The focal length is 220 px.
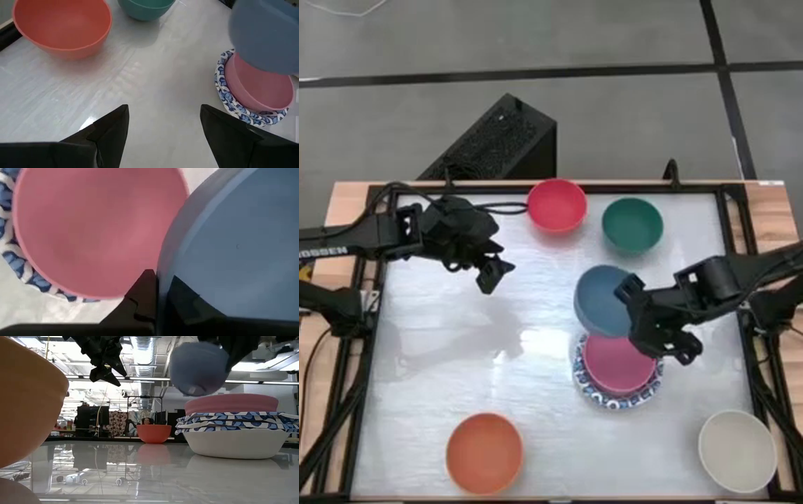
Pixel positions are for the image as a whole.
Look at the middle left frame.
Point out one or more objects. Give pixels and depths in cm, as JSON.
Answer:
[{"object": "pink bowl", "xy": [95, 208], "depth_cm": 23.0}]

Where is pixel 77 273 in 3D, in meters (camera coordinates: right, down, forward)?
(-0.070, 0.021, 0.208)

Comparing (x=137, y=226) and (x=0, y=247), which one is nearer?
(x=0, y=247)

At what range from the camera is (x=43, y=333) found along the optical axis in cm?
3.4

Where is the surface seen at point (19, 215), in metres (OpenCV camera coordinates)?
(-0.102, -0.029, 0.161)

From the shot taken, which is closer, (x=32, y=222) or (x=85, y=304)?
(x=32, y=222)

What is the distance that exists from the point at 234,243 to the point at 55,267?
146 mm

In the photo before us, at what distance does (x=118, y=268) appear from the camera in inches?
9.04

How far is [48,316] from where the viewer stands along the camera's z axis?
262 mm

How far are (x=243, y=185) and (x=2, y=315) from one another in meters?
0.28

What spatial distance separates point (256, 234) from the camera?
0.13m

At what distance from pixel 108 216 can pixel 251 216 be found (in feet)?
0.51

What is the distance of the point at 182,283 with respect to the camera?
0.296 ft

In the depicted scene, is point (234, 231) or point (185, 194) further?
point (185, 194)

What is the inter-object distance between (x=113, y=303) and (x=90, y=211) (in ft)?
0.42

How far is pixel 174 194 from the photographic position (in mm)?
210

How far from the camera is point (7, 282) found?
0.792 ft

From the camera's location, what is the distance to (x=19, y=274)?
0.19 m
